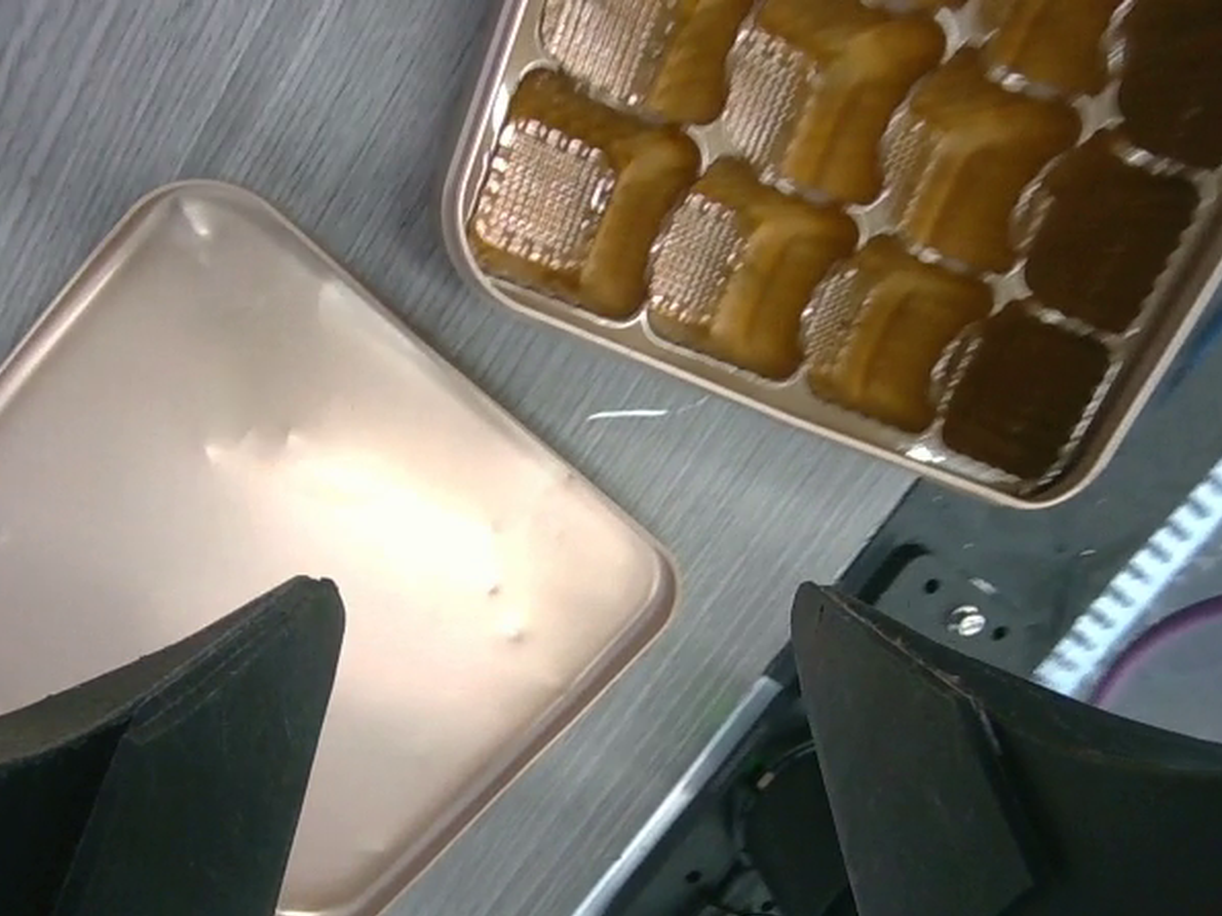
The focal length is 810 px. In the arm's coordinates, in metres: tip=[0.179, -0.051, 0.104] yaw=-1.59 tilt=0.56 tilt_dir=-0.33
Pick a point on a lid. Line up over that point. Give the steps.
Lid: at (233, 493)
Going straight down, the gripper lands at: (507, 454)
Gap right in the picture ≈ -0.076 m
Gap up in the picture ≈ -0.006 m
Picture right, in the arm's axes = (cos(yaw), sin(yaw)) = (cos(-1.59), sin(-1.59)) = (-0.019, -1.000)
Picture up, in the arm's axes = (-sin(yaw), cos(yaw)) = (1.000, -0.019)
Move = gap right × picture right + gap up × picture up = -0.076 × (-0.019, -1.000) + (-0.006) × (1.000, -0.019) = (-0.005, 0.076) m
New position = tip + move = (0.179, -0.051) + (-0.005, 0.076) = (0.174, 0.025) m
Distance to move = √((-0.005)² + 0.076²) = 0.076 m
Lined up to begin with (within 0.02 m)? 0.076 ≥ 0.02, so no
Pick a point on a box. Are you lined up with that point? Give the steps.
Box: at (828, 226)
Going straight down, the gripper lands at: (507, 454)
Gap right in the picture ≈ 0.089 m
Gap up in the picture ≈ 0.063 m
Picture right, in the arm's axes = (cos(yaw), sin(yaw)) = (cos(-1.59), sin(-1.59)) = (-0.019, -1.000)
Picture up, in the arm's axes = (-sin(yaw), cos(yaw)) = (1.000, -0.019)
Move = gap right × picture right + gap up × picture up = 0.089 × (-0.019, -1.000) + 0.063 × (1.000, -0.019) = (0.061, -0.090) m
New position = tip + move = (0.179, -0.051) + (0.061, -0.090) = (0.240, -0.141) m
Distance to move = √(0.061² + (-0.090)²) = 0.109 m
Lined up (within 0.02 m)? 0.109 ≥ 0.02, so no
